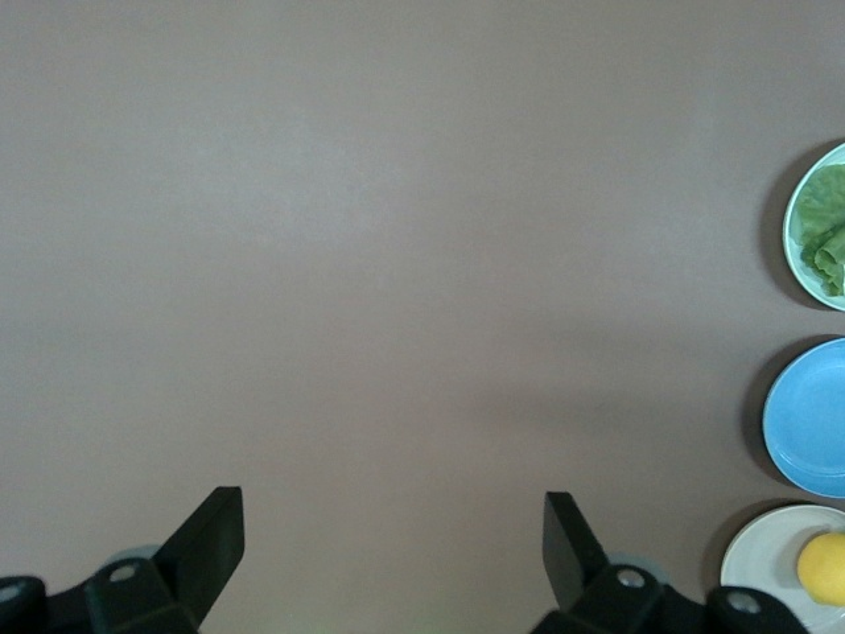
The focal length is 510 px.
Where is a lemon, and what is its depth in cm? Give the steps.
Pixel: (823, 555)
Opposite edges: (821, 534), (821, 602)
Span in the image = 602 - 534 = 68 px
True span ≈ 7.7 cm
Distance = focal length · true span / span in the image = 510 · 7.7 / 68 = 57.8 cm
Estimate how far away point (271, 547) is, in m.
0.680
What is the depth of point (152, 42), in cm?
58.9
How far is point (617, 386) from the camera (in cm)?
63.0
